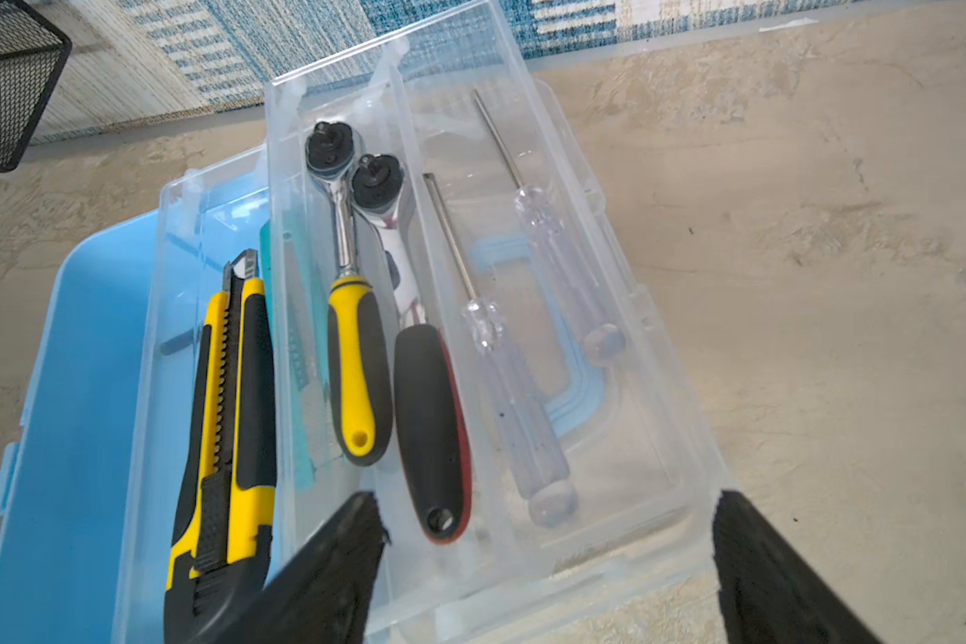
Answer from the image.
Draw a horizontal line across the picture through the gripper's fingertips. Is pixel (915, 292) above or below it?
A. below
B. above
B
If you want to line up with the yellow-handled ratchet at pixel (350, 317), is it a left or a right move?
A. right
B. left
B
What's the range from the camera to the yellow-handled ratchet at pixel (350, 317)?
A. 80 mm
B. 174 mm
B
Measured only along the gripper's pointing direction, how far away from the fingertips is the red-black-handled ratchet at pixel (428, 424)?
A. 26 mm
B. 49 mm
B
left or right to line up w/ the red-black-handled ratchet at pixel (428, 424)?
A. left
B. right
A
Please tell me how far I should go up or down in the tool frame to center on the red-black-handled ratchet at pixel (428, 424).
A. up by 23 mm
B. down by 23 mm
B
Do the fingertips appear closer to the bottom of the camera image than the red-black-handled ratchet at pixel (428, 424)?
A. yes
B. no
A
